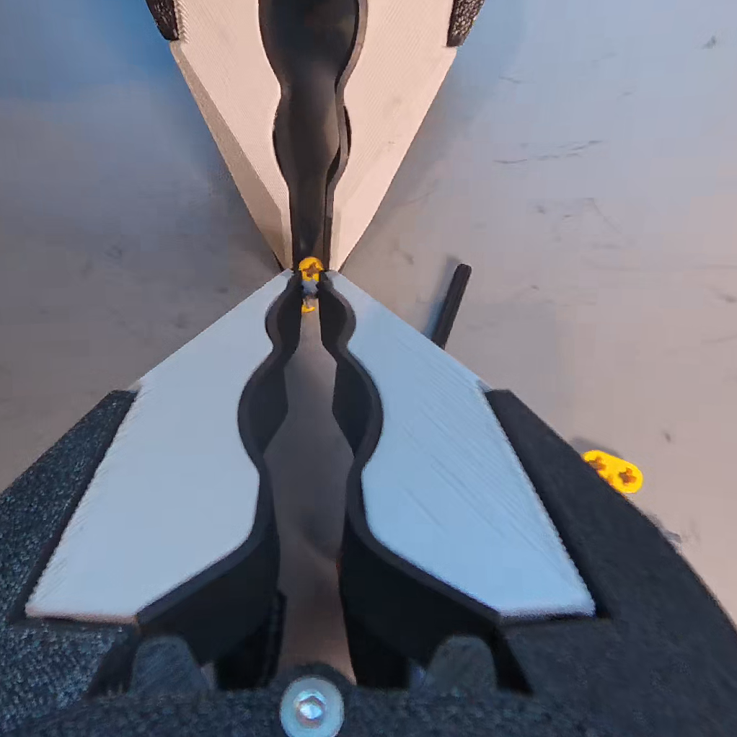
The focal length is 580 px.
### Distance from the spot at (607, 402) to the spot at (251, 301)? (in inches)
4.1 in.

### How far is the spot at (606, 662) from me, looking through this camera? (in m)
0.064 m.

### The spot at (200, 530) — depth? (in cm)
7.2 cm.

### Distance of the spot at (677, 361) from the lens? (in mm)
170 mm.

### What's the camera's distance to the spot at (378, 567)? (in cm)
7.2 cm.

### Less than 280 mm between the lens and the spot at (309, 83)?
Yes.

